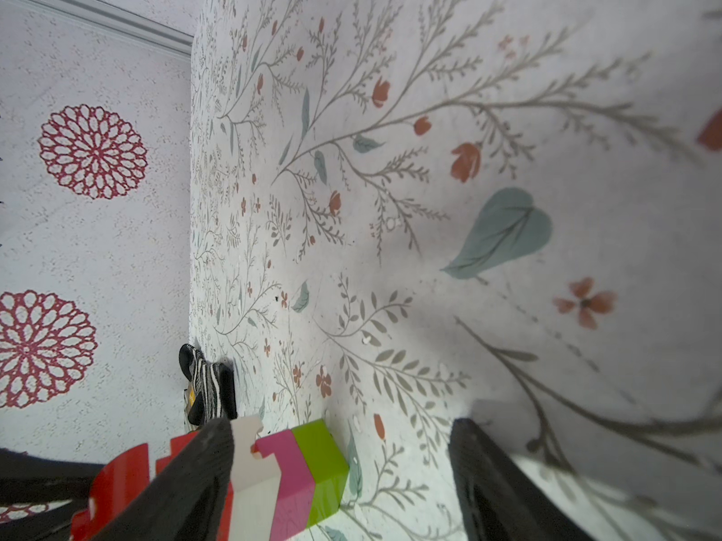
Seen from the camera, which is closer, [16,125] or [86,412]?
[16,125]

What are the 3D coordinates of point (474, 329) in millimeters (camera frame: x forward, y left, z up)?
(98, -35, -17)

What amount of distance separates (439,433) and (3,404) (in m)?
0.85

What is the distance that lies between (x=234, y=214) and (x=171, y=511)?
1.013ft

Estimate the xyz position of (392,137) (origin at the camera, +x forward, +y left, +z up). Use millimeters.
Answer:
(126, -13, 52)

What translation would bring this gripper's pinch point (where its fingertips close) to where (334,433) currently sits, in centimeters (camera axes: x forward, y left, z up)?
(7.1, 0.9, -3.4)

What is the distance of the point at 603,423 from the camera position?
0.07m

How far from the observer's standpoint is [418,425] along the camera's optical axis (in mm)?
118

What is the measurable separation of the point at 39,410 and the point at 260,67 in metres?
0.77

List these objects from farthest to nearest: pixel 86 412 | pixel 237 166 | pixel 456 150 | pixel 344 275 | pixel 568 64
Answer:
pixel 86 412, pixel 237 166, pixel 344 275, pixel 456 150, pixel 568 64

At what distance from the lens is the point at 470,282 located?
9.9cm

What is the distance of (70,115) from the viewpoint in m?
0.55

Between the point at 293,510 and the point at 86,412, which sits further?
the point at 86,412

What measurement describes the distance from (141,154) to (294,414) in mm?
684

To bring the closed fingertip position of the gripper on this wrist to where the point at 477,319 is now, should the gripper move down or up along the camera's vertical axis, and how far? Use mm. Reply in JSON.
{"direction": "up", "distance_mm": 35}

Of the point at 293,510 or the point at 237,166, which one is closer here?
the point at 293,510

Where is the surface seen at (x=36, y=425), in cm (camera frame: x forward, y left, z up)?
(56.6, 65.2, -29.1)

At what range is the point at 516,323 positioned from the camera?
0.09 meters

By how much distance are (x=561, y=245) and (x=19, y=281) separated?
0.83 metres

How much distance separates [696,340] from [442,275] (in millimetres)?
59

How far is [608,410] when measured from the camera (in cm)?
7.3

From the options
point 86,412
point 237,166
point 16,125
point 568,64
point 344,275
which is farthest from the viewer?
point 86,412

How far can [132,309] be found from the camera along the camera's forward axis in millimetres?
641

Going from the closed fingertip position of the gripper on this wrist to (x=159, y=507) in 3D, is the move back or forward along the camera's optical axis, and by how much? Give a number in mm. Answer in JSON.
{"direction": "back", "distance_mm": 37}

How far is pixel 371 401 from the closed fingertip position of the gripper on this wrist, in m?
0.05

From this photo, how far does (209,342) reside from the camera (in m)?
0.46

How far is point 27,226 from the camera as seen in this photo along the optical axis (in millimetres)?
527
